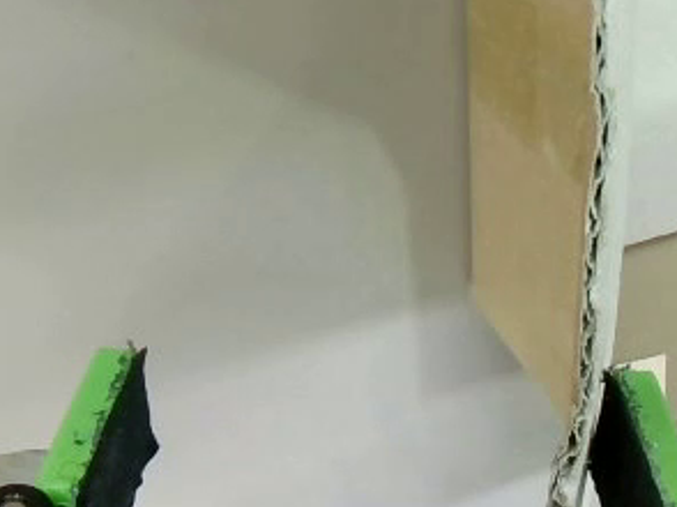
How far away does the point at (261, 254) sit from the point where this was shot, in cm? Roughly 30.8 cm
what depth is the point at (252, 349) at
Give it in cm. Roughly 32.8 cm
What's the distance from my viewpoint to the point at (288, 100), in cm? Roughly 28.1 cm
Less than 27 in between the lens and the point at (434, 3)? Yep
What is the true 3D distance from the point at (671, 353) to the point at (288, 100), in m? Roughly 0.168 m
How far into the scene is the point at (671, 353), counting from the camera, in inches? Roughly 11.6 in
